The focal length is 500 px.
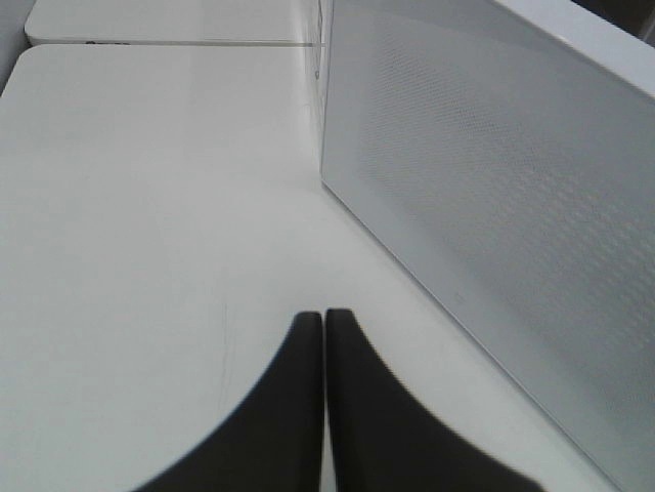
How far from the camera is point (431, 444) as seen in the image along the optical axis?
0.221 feet

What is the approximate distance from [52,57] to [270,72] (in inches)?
10.11

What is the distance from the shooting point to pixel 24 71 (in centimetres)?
58.6

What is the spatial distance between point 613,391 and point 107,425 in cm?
33.4

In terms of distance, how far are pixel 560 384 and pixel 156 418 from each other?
0.28 metres

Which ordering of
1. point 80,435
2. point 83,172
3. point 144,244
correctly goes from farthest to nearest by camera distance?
point 83,172
point 144,244
point 80,435

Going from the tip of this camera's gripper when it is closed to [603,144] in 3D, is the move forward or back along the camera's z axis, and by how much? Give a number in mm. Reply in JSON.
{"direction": "forward", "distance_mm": 113}

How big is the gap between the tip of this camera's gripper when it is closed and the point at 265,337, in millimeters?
295

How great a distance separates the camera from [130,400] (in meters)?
0.37

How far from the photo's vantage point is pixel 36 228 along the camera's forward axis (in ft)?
1.51

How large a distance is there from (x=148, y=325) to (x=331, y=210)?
19.0 centimetres

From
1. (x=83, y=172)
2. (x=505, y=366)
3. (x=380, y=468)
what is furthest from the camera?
(x=83, y=172)

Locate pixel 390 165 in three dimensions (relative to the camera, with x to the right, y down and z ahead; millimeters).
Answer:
(49, -44, 382)

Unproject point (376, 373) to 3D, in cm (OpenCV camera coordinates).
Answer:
(0.9, 2.6, 8.9)

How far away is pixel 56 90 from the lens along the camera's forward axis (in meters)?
0.57

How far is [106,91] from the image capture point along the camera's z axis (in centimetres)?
57.1

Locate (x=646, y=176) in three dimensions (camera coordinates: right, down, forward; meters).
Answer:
(0.141, -0.021, 0.224)

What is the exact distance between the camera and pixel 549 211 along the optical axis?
27.8 cm

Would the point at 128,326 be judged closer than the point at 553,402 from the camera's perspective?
No

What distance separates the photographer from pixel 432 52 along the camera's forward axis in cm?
29.3

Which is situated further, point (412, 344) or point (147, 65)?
point (147, 65)

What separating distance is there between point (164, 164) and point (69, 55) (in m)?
0.22

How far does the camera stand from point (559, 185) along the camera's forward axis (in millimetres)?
265

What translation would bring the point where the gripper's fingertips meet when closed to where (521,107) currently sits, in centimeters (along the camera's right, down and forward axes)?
(10.0, -9.1, 14.0)

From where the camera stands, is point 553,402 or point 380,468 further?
point 553,402

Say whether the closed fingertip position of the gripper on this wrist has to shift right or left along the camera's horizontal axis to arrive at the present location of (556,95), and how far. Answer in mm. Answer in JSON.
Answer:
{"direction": "right", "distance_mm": 110}

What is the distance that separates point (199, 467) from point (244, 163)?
465 millimetres
